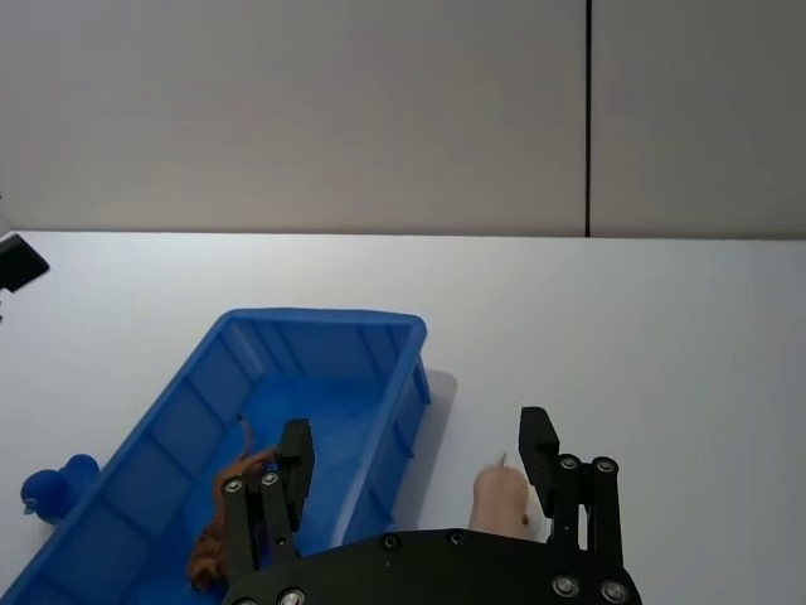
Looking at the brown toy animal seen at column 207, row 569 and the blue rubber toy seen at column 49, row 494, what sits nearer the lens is the brown toy animal.
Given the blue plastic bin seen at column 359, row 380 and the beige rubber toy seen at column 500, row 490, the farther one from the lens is the blue plastic bin.
